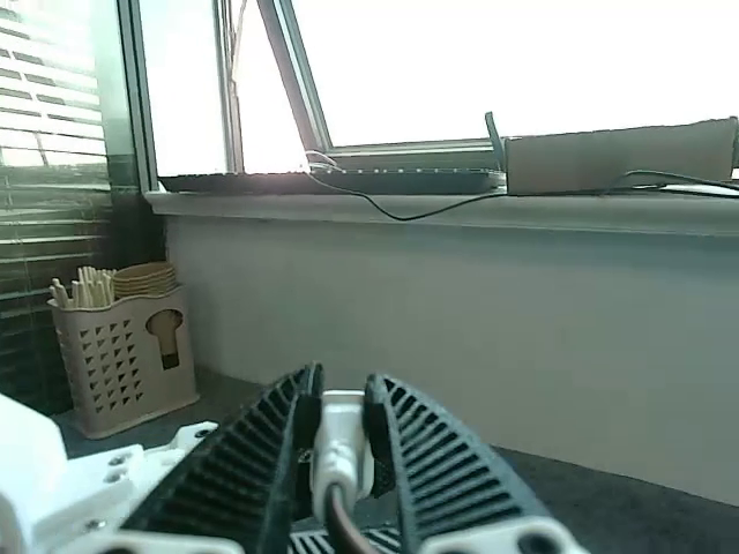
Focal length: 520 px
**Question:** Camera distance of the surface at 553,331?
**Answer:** That's 21 inches.

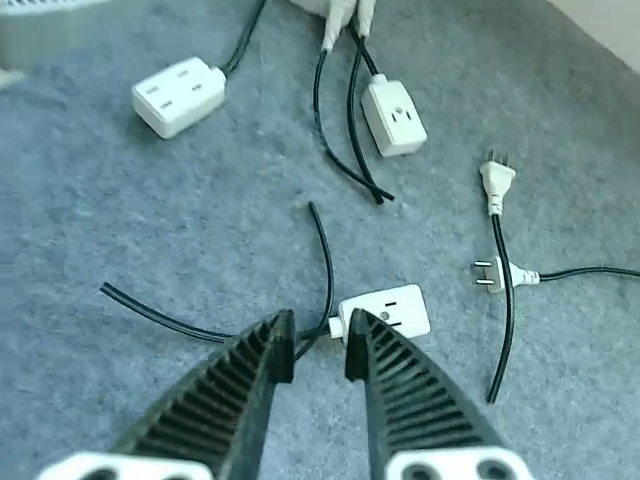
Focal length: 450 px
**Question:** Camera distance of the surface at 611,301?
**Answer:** That's 13 inches.

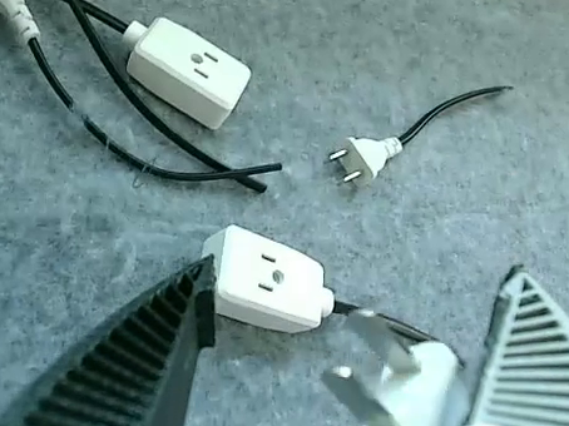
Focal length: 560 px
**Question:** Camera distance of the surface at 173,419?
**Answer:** That's 4 inches.

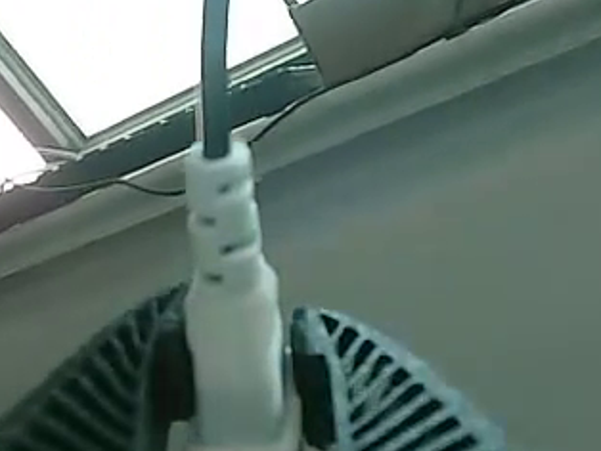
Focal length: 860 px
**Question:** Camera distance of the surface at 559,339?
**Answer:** That's 21 inches.

